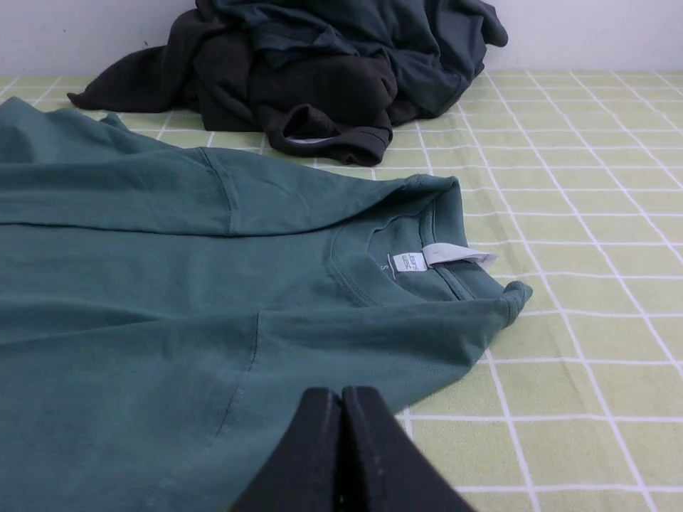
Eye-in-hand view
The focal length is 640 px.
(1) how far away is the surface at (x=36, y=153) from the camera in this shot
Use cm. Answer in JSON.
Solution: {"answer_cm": 47.5}
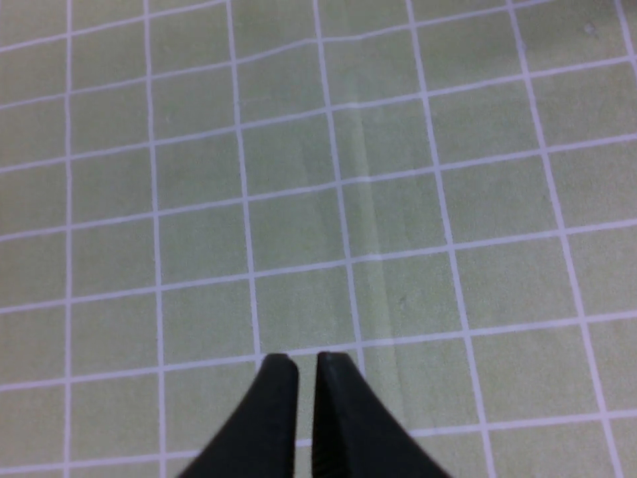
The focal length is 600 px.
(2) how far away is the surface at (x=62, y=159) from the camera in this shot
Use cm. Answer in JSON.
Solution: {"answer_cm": 31.8}
